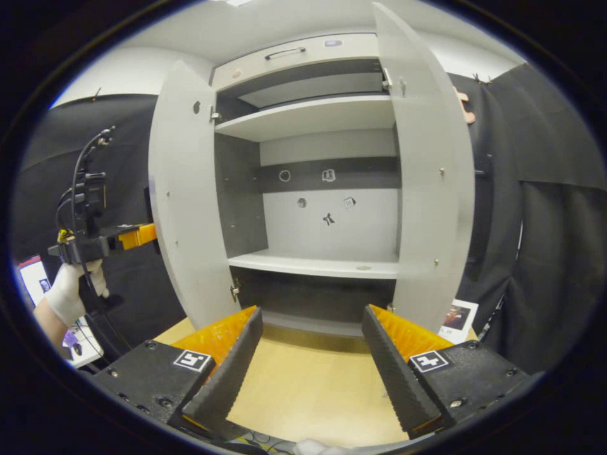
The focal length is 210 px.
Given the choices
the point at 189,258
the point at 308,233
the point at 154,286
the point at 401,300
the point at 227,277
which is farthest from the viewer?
the point at 154,286

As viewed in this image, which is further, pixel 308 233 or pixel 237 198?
pixel 308 233

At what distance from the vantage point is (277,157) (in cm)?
73.4

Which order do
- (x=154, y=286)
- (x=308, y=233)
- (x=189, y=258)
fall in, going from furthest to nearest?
(x=154, y=286), (x=308, y=233), (x=189, y=258)

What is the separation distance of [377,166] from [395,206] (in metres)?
0.17

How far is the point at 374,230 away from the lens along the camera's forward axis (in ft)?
2.28

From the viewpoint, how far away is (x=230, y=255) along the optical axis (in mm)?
606

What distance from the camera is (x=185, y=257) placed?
0.42 meters

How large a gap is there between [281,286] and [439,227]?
701 millimetres

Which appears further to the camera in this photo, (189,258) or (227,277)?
(227,277)

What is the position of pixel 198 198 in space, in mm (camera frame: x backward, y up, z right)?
(-465, 86, -268)

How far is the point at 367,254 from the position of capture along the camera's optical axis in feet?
2.16

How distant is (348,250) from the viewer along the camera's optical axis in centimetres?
75.0

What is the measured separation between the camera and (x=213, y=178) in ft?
1.69

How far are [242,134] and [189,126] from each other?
20.8 cm

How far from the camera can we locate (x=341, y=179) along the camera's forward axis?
26.99 inches

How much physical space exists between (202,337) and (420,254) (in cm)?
26.1

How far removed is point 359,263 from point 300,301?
0.28 m

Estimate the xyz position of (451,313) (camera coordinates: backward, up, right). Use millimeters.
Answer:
(-493, -325, 494)

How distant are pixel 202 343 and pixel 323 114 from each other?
1.725 ft

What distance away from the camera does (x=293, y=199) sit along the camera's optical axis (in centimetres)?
76.5

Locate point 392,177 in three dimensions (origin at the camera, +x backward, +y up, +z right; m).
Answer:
(-0.618, 0.191, 0.296)

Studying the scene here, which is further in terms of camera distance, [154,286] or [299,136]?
[154,286]
